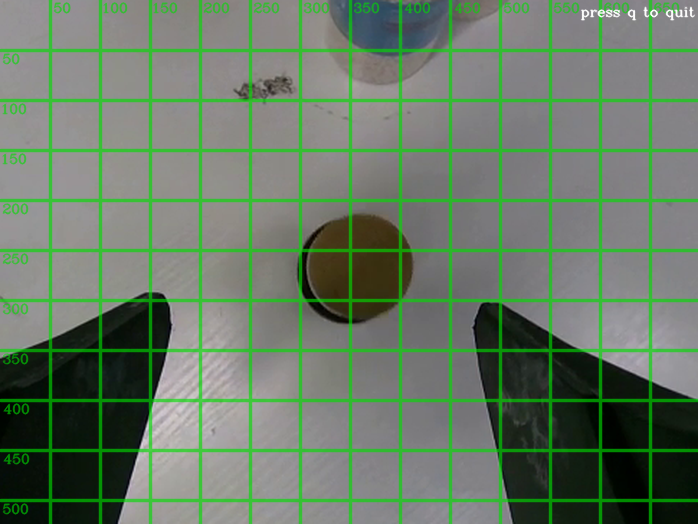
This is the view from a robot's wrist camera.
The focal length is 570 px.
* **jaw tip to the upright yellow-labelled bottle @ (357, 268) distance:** 15 millimeters
